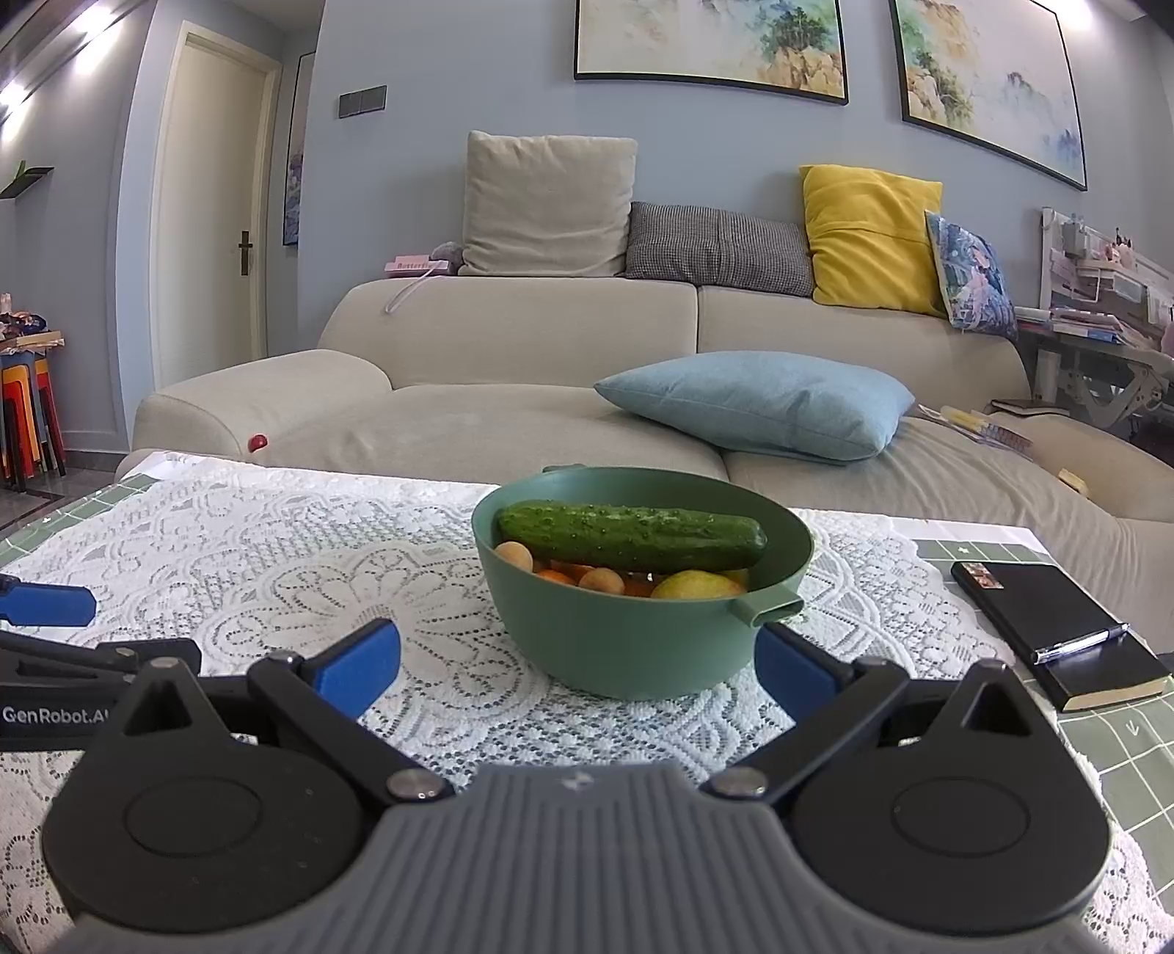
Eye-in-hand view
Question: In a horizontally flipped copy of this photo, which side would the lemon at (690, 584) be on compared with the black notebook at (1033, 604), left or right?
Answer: Right

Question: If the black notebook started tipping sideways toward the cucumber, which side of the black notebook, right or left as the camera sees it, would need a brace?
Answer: Left

